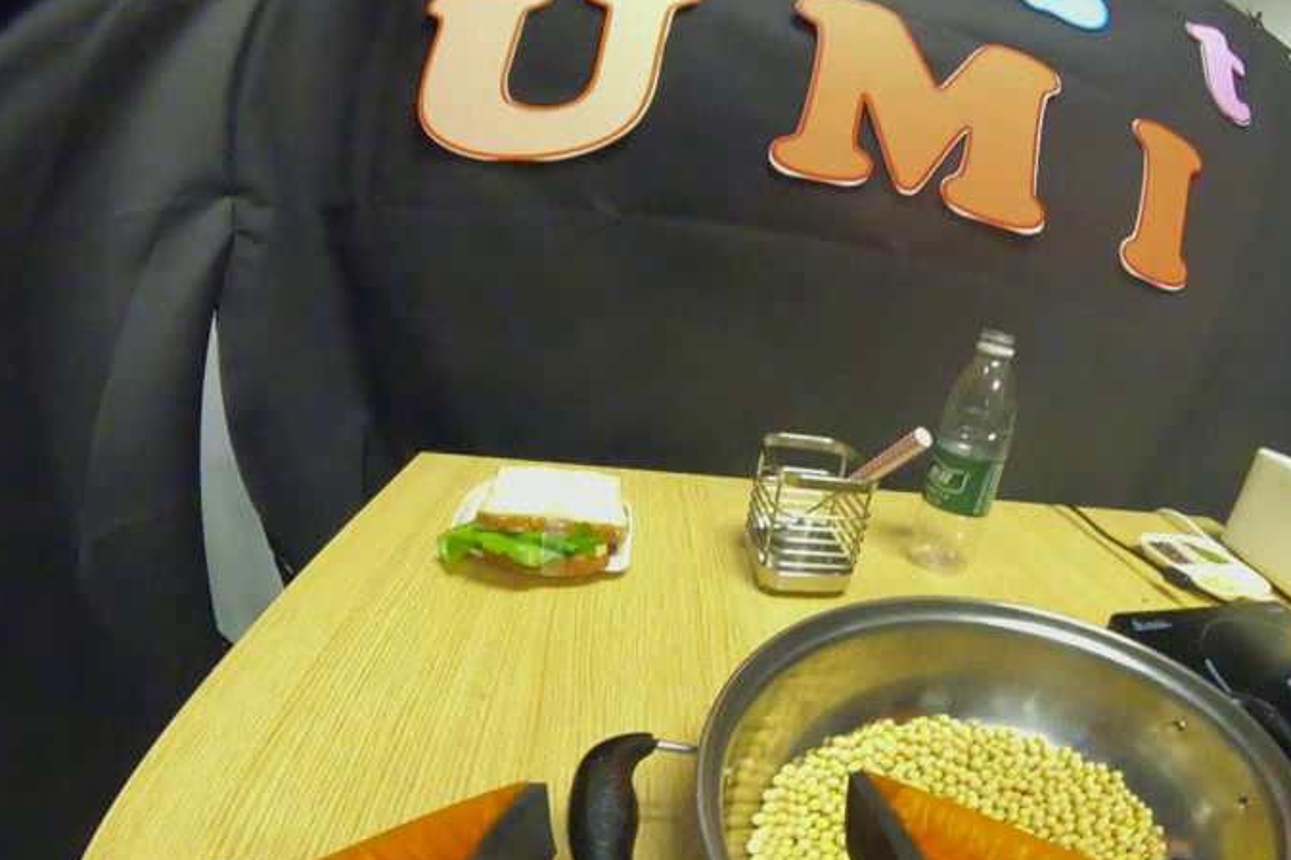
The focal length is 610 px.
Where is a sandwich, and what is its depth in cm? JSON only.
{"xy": [548, 527], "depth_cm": 38.5}
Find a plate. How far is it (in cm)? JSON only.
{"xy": [615, 565], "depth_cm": 40.9}
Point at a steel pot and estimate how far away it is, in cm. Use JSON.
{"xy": [1008, 665], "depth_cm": 27.7}
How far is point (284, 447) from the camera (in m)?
0.631
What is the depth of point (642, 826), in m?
0.216
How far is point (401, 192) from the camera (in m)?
0.548
